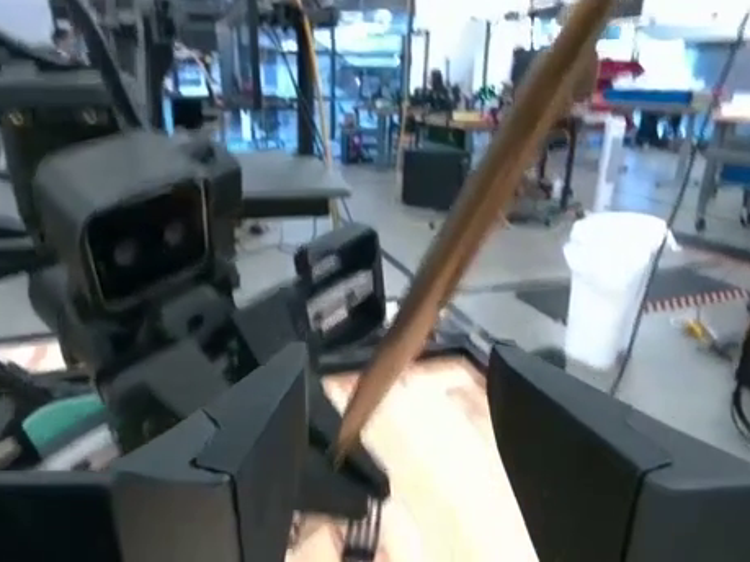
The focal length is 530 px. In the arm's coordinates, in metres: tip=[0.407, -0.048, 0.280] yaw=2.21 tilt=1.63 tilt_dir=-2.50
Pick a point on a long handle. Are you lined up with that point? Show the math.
Long handle: pixel (414, 317)
Where the gripper would land if lowered vertically: (405, 360)
Error right in the image ≈ 0.000 m
Error up in the image ≈ -0.006 m (as if seen from straight overhead; perspective puts the point's pixel above the landing spot)
Image right, in the arm's axes = (cos(yaw), sin(yaw)) = (cos(2.21), sin(2.21)) = (-0.597, 0.803)
Image up, in the arm's axes = (-sin(yaw), cos(yaw)) = (-0.803, -0.597)
Move = error right × image right + error up × image up = 0.000 × (-0.597, 0.803) + (-0.006) × (-0.803, -0.597) = (0.005, 0.004) m
Target = tip + move = (0.407, -0.048) + (0.005, 0.004) = (0.412, -0.044) m
Distance to move = √(0.005² + 0.004²) = 0.006 m
Lined up (within 0.02 m)? 0.006 < 0.02, so yes
